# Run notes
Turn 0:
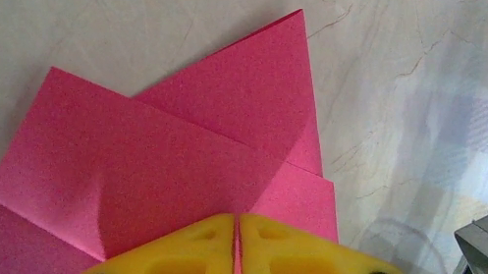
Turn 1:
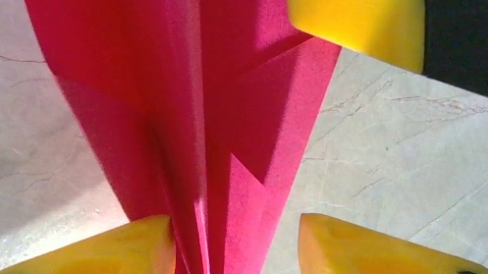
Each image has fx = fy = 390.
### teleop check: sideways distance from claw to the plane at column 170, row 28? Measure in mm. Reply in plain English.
Probably 18 millimeters to the left.

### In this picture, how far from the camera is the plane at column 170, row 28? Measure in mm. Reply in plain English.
Somewhere near 105 millimeters.

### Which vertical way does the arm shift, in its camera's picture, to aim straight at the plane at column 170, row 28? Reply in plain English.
Go up to aim at the plane at column 170, row 28.

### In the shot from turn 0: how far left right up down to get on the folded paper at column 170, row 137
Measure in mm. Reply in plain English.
You'd go 13 millimeters to the left and 32 millimeters up.

